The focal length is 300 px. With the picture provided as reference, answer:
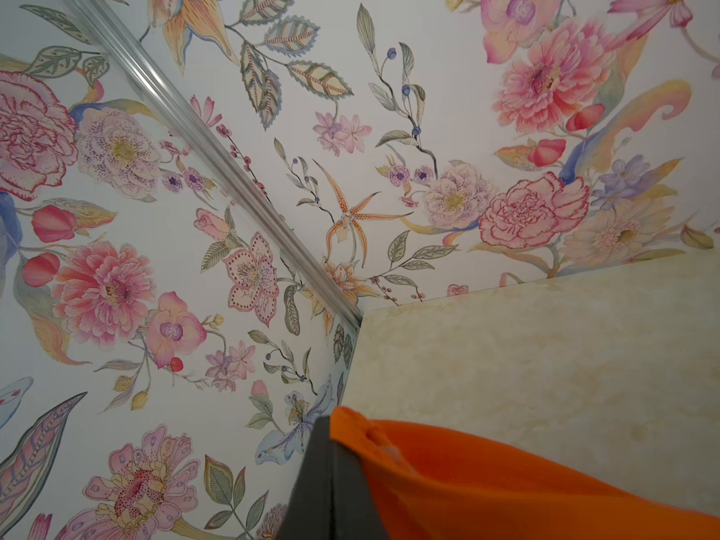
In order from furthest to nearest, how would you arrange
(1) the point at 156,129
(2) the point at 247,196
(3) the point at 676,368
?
1. (2) the point at 247,196
2. (1) the point at 156,129
3. (3) the point at 676,368

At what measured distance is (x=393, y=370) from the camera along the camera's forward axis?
2.134 feet

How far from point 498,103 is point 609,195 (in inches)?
8.30

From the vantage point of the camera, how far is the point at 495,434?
1.581 ft

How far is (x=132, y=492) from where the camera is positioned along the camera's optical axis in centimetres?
36.7

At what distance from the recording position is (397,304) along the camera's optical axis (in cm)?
75.7

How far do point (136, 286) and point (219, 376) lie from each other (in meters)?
0.188

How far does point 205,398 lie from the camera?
0.467 metres

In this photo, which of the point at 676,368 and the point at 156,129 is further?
the point at 156,129

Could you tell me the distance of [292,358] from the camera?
2.080ft

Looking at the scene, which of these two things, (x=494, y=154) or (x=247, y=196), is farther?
(x=247, y=196)

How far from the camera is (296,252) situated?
26.51 inches

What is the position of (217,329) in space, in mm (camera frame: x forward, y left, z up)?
(502, 248, -96)

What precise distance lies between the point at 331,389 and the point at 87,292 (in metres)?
0.512

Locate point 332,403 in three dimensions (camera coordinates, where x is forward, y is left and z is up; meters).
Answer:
(0.711, 0.067, -0.291)

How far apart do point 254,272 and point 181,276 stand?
0.145m

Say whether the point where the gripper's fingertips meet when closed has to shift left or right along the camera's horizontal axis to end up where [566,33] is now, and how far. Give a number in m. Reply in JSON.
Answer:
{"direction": "right", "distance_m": 0.237}

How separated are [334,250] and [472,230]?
0.934ft

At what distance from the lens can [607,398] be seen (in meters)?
0.444

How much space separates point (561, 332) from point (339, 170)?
1.469 feet

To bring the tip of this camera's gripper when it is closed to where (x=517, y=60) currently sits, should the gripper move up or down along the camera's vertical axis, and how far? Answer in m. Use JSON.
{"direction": "up", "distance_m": 0.285}

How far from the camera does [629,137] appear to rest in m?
0.414

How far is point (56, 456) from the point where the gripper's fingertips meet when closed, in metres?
0.425

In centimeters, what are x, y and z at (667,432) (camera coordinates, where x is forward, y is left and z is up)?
(39.6, -35.8, -17.9)

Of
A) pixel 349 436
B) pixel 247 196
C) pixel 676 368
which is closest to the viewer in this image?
pixel 349 436

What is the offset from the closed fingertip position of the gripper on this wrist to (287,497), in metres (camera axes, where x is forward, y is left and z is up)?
(0.463, 0.128, -0.346)

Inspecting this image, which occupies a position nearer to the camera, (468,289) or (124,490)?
(124,490)
